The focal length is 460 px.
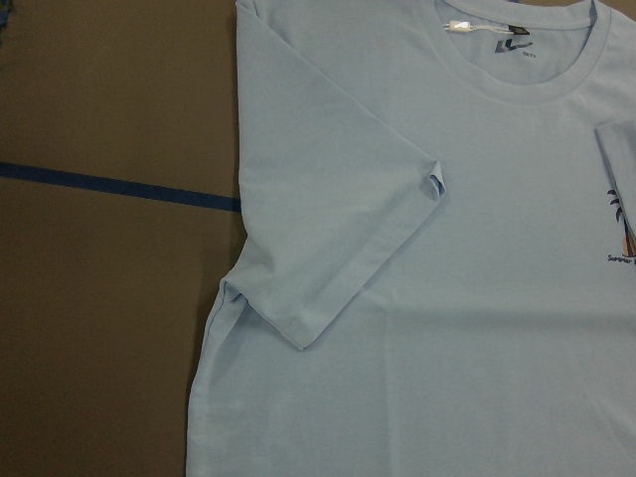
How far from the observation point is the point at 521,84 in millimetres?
401

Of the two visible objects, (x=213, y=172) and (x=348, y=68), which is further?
(x=348, y=68)

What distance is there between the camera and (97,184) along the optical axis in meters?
0.318

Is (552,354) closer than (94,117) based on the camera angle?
No

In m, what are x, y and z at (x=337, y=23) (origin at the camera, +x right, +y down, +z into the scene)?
(0.015, -0.177, 0.375)

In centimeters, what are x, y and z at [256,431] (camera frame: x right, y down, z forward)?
(-4.2, 12.9, 31.2)

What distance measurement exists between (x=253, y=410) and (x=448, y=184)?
0.741ft

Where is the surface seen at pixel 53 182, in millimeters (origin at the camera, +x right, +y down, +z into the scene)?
(-179, -40, 312)

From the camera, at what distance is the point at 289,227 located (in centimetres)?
33.5

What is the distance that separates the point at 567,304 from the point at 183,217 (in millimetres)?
308

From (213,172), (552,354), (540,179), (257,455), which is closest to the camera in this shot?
(257,455)

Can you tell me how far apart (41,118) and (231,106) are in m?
0.130

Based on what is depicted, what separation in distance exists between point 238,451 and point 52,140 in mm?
246

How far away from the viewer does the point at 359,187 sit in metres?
0.354

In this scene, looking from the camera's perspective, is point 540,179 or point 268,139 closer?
point 268,139

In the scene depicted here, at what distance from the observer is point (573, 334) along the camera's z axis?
0.371 metres

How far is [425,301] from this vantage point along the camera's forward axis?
13.69 inches

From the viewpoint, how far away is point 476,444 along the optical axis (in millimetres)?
341

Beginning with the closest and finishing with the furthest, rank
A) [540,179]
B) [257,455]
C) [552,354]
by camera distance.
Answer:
1. [257,455]
2. [552,354]
3. [540,179]

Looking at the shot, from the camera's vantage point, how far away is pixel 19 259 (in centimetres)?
30.0

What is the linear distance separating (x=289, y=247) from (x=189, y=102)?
0.427 feet

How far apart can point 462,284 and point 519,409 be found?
0.342ft

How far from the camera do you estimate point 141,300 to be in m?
0.311
